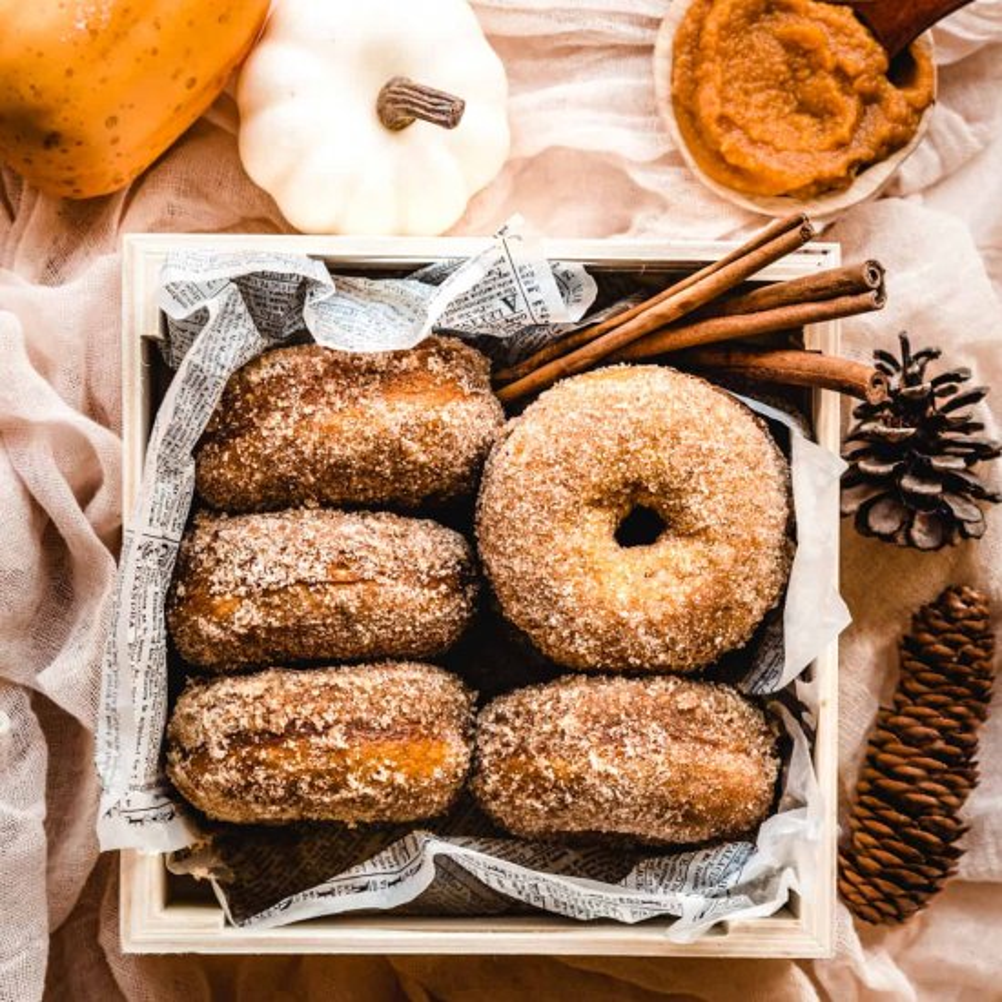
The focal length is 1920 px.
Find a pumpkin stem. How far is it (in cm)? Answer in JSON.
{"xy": [416, 104], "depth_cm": 52.2}
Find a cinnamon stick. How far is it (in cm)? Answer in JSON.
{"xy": [724, 308], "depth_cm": 51.3}
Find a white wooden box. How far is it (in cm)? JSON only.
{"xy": [514, 935], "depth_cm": 49.8}
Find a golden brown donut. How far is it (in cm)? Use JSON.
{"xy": [623, 490], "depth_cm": 49.4}
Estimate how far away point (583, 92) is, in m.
0.557
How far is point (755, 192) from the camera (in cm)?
55.1
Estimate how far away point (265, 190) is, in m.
0.552
